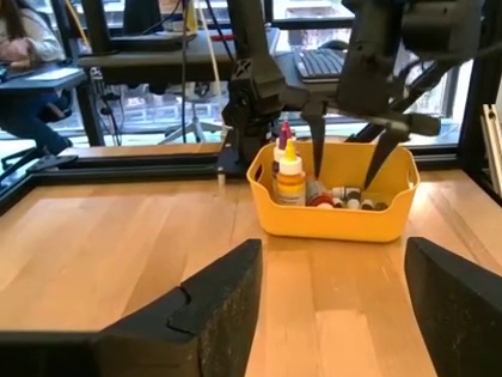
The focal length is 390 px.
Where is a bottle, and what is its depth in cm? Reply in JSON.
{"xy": [292, 178], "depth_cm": 46.3}
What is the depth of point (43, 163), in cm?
67.2
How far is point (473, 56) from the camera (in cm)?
38.9
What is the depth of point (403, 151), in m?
0.514
